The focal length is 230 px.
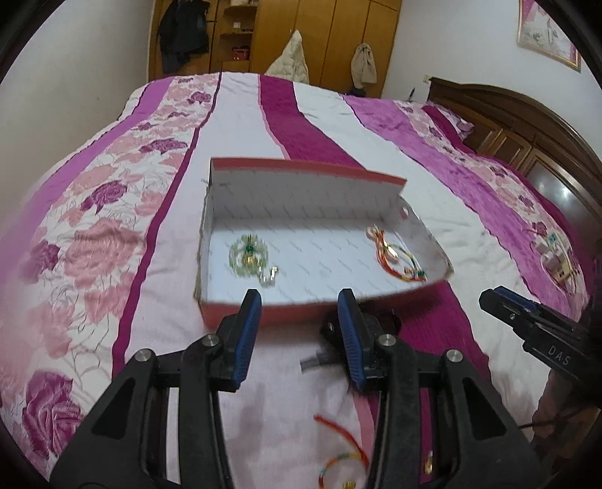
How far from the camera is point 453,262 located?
1.005 feet

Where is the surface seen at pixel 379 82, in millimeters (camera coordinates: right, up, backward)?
(994, 1897, -2181)

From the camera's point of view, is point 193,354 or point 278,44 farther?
point 278,44

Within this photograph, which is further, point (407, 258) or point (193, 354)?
point (407, 258)

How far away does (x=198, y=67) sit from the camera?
81.67 inches

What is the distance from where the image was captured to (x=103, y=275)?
0.192 m

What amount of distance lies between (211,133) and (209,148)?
11.6 centimetres

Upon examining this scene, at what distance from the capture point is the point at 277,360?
17.6 centimetres

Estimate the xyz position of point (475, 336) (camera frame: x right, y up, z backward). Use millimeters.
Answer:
(228, -124, -211)

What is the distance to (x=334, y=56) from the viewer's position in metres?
1.936

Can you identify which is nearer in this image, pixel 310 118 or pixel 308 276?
pixel 308 276

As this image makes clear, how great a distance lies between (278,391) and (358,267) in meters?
0.172

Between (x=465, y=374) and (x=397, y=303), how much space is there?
0.173m

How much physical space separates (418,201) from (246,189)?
0.355 m

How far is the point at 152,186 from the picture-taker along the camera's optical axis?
12.24 inches

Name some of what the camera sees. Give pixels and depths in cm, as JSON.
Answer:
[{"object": "pink floral bedspread", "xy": [105, 241], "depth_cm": 22.4}]

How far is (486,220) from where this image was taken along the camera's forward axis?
0.456m

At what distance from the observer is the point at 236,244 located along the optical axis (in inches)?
10.43
